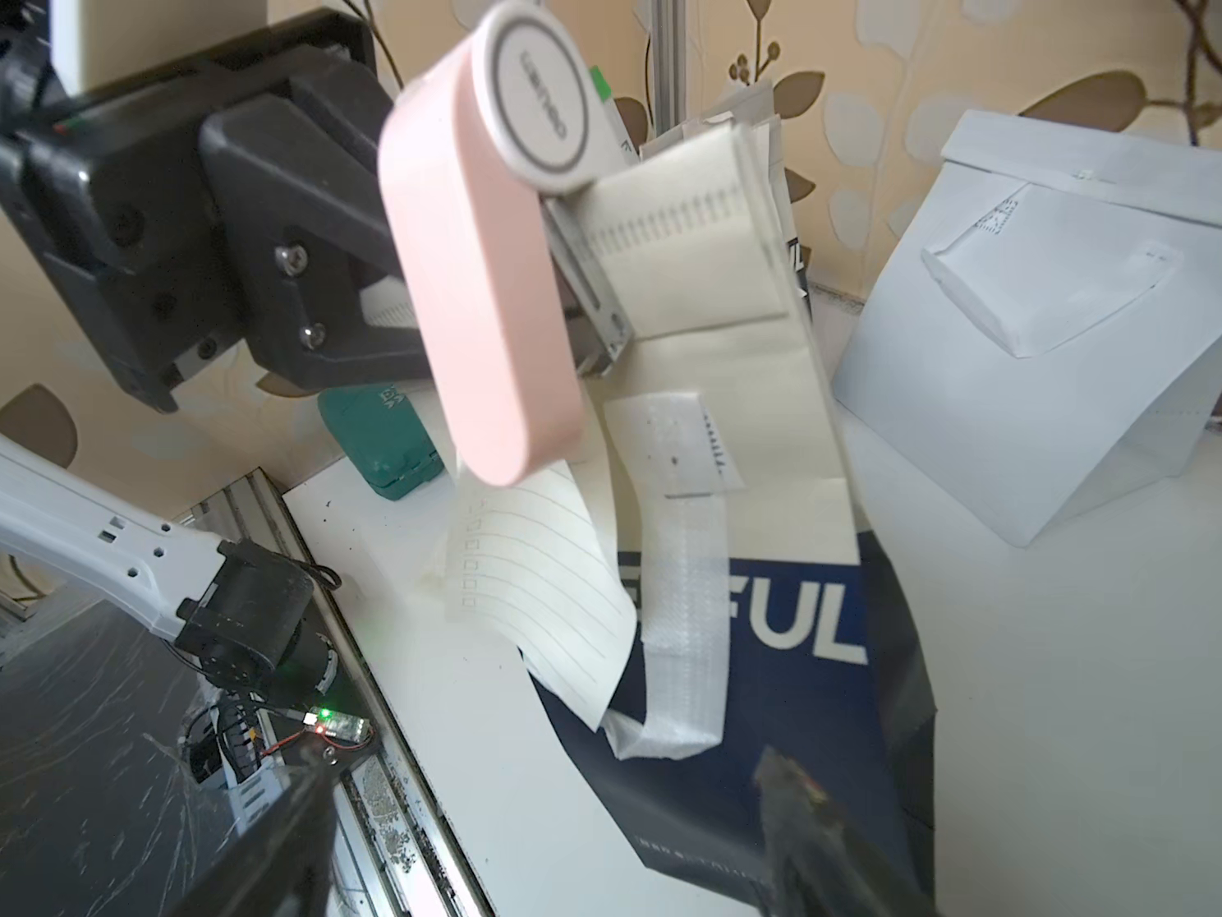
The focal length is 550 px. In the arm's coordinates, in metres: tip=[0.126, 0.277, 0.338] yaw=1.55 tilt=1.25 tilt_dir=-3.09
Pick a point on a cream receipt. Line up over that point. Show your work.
Cream receipt: at (549, 571)
Where the gripper would land: below the image
Offset right in the image ≈ -0.006 m
Offset up in the image ≈ 0.073 m
Image right, in the arm's axes = (cos(yaw), sin(yaw)) = (cos(1.55), sin(1.55)) = (0.021, 1.000)
Image up, in the arm's axes = (-sin(yaw), cos(yaw)) = (-1.000, 0.021)
Move = offset right · image right + offset up · image up = -0.006 · (0.021, 1.000) + 0.073 · (-1.000, 0.021) = (-0.073, -0.004) m
Target = tip + move = (0.126, 0.277) + (-0.073, -0.004) = (0.053, 0.273) m
Distance to move = √((-0.073)² + (-0.004)²) = 0.073 m
Lined up before the move (within 0.02 m)? 0.073 ≥ 0.02, so no
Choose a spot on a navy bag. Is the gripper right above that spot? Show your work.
Navy bag: at (803, 681)
Where the gripper would land: below the image
Offset right in the image ≈ 0.059 m
Offset up in the image ≈ 0.034 m
Image right, in the arm's axes = (cos(yaw), sin(yaw)) = (cos(1.55), sin(1.55)) = (0.021, 1.000)
Image up, in the arm's axes = (-sin(yaw), cos(yaw)) = (-1.000, 0.021)
Move = offset right · image right + offset up · image up = 0.059 · (0.021, 1.000) + 0.034 · (-1.000, 0.021) = (-0.033, 0.060) m
Target = tip + move = (0.126, 0.277) + (-0.033, 0.060) = (0.093, 0.337) m
Distance to move = √((-0.033)² + 0.060²) = 0.068 m
Lined up (within 0.02 m)? 0.068 ≥ 0.02, so no
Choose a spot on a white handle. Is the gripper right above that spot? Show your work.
White handle: at (685, 615)
Where the gripper would land: below the image
Offset right in the image ≈ 0.033 m
Offset up in the image ≈ 0.052 m
Image right, in the arm's axes = (cos(yaw), sin(yaw)) = (cos(1.55), sin(1.55)) = (0.021, 1.000)
Image up, in the arm's axes = (-sin(yaw), cos(yaw)) = (-1.000, 0.021)
Move = offset right · image right + offset up · image up = 0.033 · (0.021, 1.000) + 0.052 · (-1.000, 0.021) = (-0.051, 0.034) m
Target = tip + move = (0.126, 0.277) + (-0.051, 0.034) = (0.075, 0.311) m
Distance to move = √((-0.051)² + 0.034²) = 0.061 m
Lined up (within 0.02 m)? 0.061 ≥ 0.02, so no
